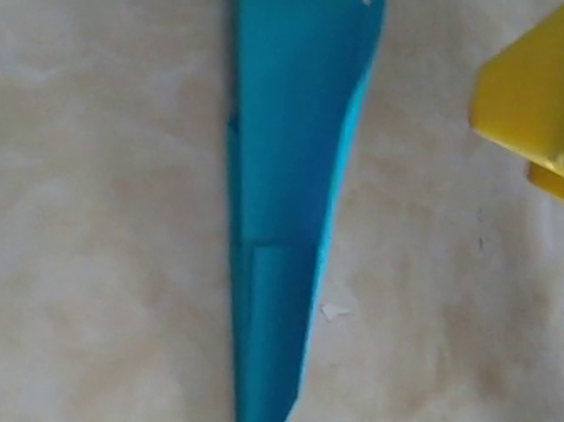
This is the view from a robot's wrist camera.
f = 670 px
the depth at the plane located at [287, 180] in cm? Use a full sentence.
Looking through the camera, the plane located at [287, 180] is about 23.4 cm away.
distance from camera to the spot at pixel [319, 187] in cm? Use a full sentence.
The spot at pixel [319, 187] is at a depth of 24.3 cm.
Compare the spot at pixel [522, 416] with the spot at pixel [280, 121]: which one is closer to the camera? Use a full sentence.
Of the two, the spot at pixel [522, 416] and the spot at pixel [280, 121], the one nearest the camera is the spot at pixel [280, 121].
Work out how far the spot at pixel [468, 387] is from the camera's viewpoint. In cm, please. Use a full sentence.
The range from the camera to the spot at pixel [468, 387] is 31.3 cm.
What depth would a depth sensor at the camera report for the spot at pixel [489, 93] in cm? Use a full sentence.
In camera coordinates, the spot at pixel [489, 93] has a depth of 14.7 cm.
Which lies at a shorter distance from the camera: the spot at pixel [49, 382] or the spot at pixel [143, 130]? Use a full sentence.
Between the spot at pixel [49, 382] and the spot at pixel [143, 130], the lens is nearest to the spot at pixel [49, 382].
